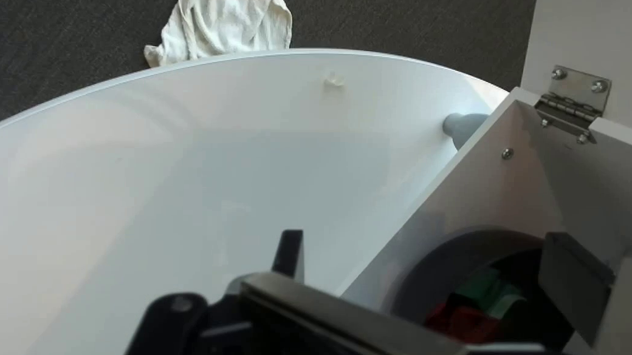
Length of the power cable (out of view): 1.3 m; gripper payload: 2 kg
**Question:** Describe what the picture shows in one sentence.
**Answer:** A dark gripper reaches in over a smooth white curved surface, with a cloth on the dark floor beyond it and, on the right, an open white hinged box that has red and green items inside a dark round opening.

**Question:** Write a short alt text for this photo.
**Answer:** View from a gripper over a curved white surface beside an open white box.

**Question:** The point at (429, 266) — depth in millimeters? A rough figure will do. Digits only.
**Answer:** 348

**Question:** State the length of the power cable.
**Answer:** 1.3 m

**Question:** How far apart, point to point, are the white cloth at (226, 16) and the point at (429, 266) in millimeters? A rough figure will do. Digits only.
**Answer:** 837

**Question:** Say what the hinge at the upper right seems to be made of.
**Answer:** Silver-coloured metal

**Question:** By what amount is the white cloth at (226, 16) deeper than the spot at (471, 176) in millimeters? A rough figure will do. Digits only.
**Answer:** 668

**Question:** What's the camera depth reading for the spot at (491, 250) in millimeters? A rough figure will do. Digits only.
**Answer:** 340

